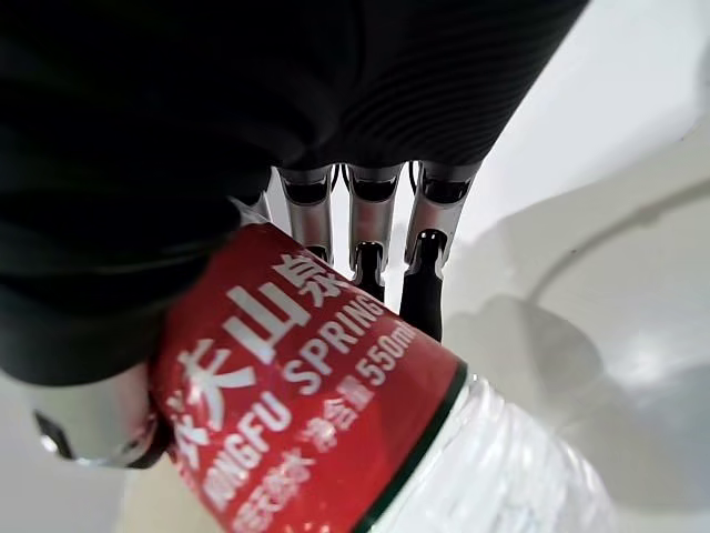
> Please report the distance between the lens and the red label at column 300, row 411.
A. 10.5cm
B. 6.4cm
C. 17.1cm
B
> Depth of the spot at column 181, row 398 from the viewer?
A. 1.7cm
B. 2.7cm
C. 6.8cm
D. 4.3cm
C
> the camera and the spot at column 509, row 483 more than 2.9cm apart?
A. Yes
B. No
A
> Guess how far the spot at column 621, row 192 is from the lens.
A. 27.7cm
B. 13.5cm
B
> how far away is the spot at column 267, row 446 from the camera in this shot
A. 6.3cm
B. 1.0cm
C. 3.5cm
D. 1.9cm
A
